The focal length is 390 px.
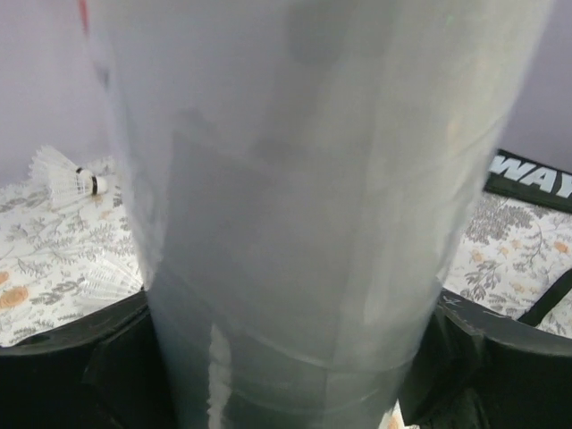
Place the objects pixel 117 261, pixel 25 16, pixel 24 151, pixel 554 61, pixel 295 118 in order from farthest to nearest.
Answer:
pixel 554 61, pixel 24 151, pixel 25 16, pixel 117 261, pixel 295 118

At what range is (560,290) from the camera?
475 mm

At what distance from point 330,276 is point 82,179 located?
58.3 centimetres

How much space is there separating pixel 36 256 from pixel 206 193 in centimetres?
51.1

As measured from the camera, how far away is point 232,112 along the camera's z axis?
2.45 inches

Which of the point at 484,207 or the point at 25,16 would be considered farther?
the point at 484,207

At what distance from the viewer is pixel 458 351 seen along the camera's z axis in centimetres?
7.5

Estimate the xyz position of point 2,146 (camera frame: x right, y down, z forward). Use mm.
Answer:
(-419, -101, 576)

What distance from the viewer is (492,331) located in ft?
0.242

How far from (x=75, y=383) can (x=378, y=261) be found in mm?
57

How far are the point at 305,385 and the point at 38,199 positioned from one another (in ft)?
1.979

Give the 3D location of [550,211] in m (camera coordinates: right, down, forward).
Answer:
(0.431, -0.005, 0.608)

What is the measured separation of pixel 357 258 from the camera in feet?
0.246

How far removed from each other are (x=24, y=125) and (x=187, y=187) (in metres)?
0.642

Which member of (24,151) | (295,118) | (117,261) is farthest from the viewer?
(24,151)

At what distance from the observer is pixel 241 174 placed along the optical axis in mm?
66

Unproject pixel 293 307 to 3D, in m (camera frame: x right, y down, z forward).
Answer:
(0.002, 0.019, 0.079)

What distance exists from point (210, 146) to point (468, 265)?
1.692ft

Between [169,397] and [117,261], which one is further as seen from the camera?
[117,261]

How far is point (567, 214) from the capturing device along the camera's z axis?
601mm

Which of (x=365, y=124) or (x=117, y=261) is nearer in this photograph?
(x=365, y=124)

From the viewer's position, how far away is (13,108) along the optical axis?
56.1 cm

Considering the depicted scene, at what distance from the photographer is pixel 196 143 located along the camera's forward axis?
0.067 metres
